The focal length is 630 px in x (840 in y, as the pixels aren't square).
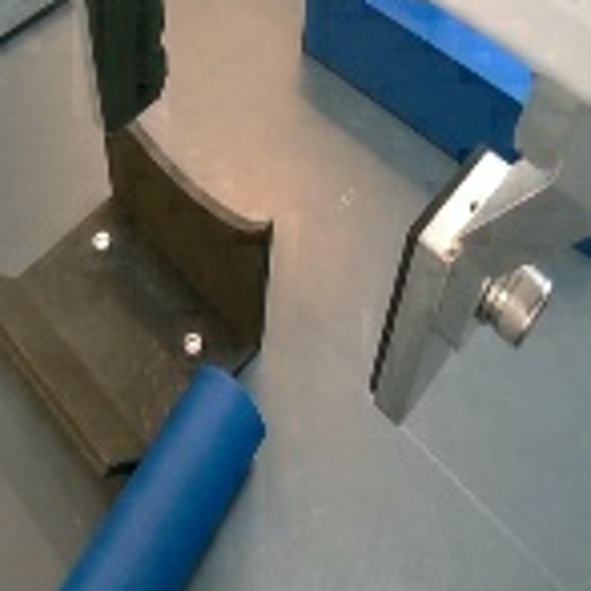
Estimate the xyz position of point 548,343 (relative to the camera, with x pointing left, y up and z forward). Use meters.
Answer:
(-0.140, -0.021, 0.366)

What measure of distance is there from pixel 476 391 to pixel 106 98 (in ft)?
0.789

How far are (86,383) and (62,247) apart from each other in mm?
78

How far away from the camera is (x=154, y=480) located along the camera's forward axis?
25.8 cm

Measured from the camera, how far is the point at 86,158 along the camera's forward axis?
39.6cm

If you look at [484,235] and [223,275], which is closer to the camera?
[484,235]

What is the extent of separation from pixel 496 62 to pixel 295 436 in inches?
8.38

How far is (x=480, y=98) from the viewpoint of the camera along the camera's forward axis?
0.398 metres

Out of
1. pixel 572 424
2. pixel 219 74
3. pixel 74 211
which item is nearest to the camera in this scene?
pixel 572 424

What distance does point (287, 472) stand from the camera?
1.018 feet

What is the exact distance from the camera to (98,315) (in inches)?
13.09

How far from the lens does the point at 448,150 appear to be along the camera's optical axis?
1.406ft

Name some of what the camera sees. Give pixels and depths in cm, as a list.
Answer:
- rod (122, 584): 23.6 cm

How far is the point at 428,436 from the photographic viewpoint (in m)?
0.329

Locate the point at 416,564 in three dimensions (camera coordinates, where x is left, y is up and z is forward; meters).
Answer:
(-0.056, -0.094, 0.295)

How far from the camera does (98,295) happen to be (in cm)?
33.9

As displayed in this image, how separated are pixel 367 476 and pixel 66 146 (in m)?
0.248

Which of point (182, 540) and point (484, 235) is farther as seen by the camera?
point (182, 540)
